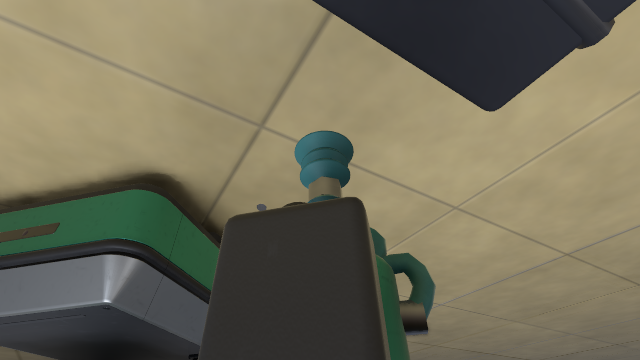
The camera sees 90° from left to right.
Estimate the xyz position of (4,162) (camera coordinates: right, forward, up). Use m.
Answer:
(-0.603, 0.611, 0.033)

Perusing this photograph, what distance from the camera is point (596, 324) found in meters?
1.566

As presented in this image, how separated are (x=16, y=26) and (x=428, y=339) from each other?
76.29 inches

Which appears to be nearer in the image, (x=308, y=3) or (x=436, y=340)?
(x=308, y=3)

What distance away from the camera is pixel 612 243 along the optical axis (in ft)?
3.023

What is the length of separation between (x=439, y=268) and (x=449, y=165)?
0.506 meters

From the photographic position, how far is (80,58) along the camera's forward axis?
1.491ft

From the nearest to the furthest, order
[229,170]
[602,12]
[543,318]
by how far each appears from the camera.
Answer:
[602,12]
[229,170]
[543,318]

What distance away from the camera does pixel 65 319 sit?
1.824ft

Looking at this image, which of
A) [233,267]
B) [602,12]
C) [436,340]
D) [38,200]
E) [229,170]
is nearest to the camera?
[233,267]

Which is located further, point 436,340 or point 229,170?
point 436,340

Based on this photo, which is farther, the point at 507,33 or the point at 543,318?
the point at 543,318

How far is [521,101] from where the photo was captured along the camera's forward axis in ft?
1.737

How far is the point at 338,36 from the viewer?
1.439 ft

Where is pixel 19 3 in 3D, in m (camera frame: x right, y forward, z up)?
(-0.373, 0.397, 0.219)

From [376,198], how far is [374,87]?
296 millimetres

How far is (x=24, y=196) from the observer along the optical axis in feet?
2.272

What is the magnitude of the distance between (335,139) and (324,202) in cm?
6.3

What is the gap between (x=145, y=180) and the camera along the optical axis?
66.1cm

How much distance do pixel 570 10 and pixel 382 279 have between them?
31.4 cm

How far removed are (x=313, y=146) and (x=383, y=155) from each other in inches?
20.10

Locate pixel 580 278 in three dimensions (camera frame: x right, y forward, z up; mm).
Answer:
(909, 1115, -344)

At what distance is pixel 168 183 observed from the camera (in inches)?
26.38
